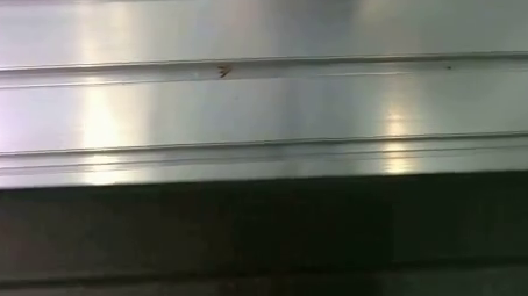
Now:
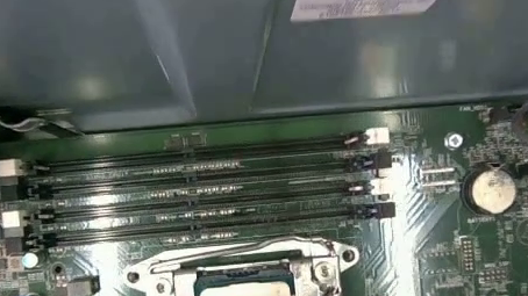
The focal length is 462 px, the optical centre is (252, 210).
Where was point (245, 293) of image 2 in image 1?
out of view
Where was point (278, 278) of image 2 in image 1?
out of view
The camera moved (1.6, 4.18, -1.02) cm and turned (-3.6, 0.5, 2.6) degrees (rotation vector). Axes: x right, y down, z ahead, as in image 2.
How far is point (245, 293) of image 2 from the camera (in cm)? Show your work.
In image 1: out of view, so can't triangulate
Depth ≈ 19.5 cm
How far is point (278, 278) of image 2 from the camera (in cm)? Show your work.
In image 1: out of view, so can't triangulate
Depth ≈ 19.7 cm
